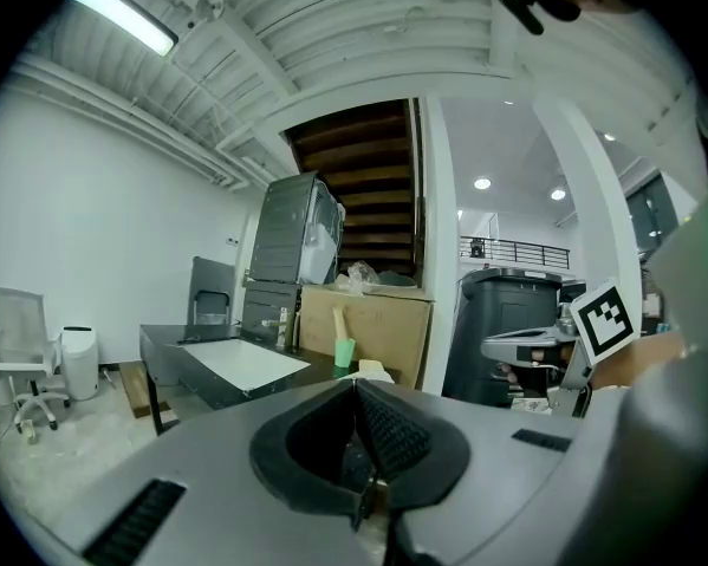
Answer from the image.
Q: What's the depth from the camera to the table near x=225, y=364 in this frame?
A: 0.44 metres
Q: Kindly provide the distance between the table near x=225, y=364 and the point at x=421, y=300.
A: 0.65 metres
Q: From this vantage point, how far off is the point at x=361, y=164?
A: 1.70 metres
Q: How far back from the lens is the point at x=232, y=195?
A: 2.26 metres
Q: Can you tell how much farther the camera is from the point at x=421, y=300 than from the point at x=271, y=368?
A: 0.09 metres
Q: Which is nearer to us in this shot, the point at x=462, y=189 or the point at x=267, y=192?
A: The point at x=267, y=192
